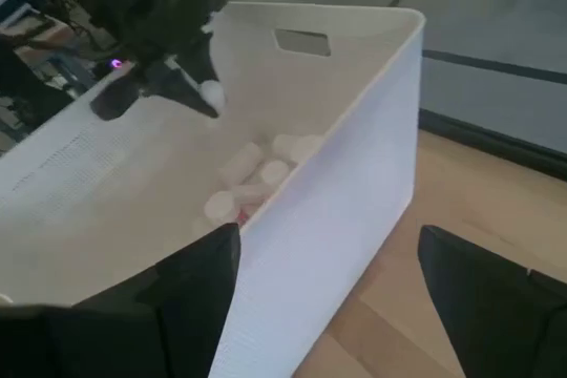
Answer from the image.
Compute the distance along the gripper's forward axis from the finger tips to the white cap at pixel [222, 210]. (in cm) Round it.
around 26 cm
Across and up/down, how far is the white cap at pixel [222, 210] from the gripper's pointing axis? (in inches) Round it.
left: 4 in, down: 4 in
